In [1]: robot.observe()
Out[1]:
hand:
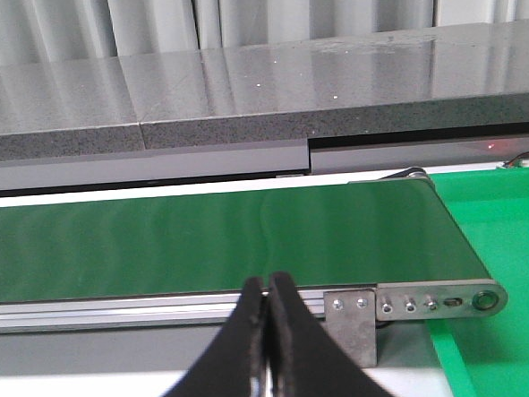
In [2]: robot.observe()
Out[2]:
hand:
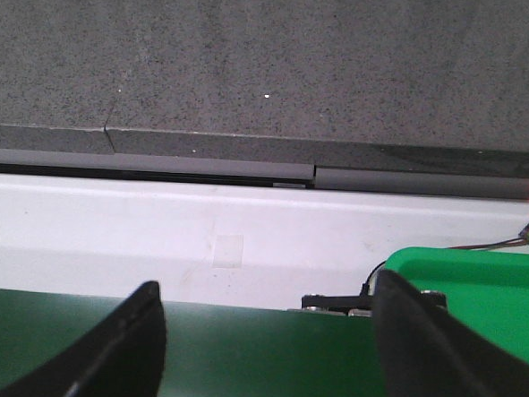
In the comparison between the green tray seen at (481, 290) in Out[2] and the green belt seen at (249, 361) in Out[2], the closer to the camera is the green belt.
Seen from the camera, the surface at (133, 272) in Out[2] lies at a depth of 468 mm.
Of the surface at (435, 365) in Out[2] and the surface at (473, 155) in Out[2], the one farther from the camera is the surface at (473, 155) in Out[2].
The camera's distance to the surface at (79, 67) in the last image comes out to 528 mm.
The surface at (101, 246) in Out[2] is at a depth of 489 mm.
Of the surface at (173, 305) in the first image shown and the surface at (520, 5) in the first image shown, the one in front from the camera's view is the surface at (173, 305) in the first image shown.
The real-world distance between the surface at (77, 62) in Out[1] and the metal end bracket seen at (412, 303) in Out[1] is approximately 1099 mm.
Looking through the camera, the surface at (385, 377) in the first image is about 317 mm away.
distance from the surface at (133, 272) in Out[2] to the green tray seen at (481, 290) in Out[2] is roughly 354 mm
